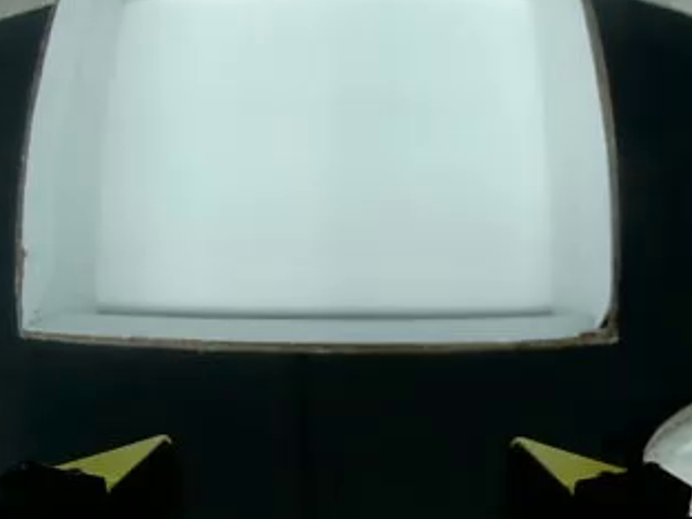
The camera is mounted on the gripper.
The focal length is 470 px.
Q1. Point column 602, row 287 vs point column 429, row 251: is the first one nearer the camera? True or false?
A1. true

Q2. If I'm looking through this camera, how far away is point column 103, row 191?
A2. 34.9 cm

Q3. I want to know how far point column 586, row 282 is from the camera.
A3. 28.4 cm

Q4. Work out how far point column 118, row 391 is from the camera's viewpoint.
A4. 34.8 cm

Q5. I'd like the distance from the camera to point column 495, row 178.
A5. 35.0 cm

Q6. In this image, is point column 648, row 336 over 20 cm away from the camera? True or false?
A6. true

